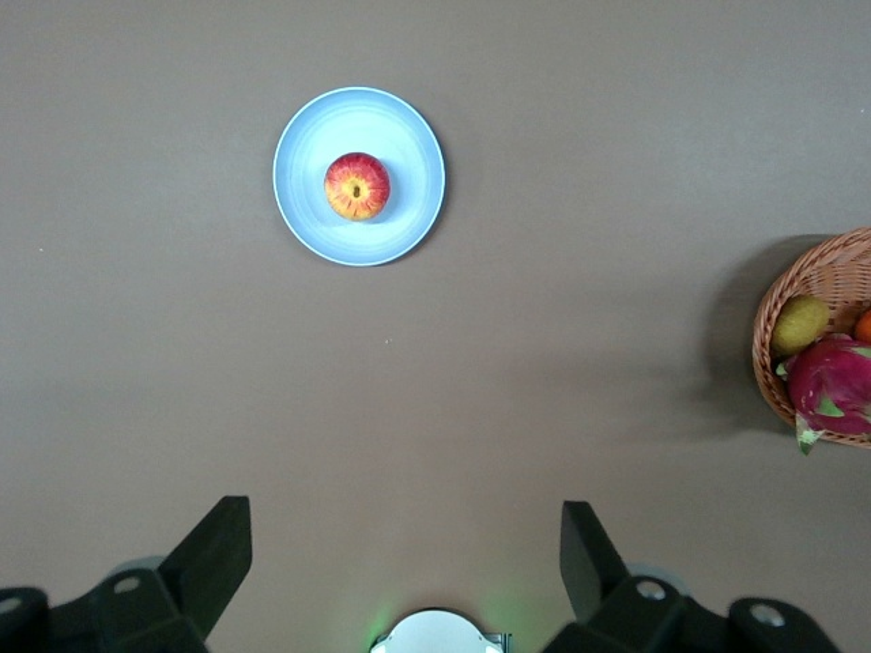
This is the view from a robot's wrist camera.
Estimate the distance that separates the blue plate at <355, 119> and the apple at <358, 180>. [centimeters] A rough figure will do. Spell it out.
nine centimetres

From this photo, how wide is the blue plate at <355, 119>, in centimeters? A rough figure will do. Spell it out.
twenty centimetres

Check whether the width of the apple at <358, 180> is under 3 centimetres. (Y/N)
N

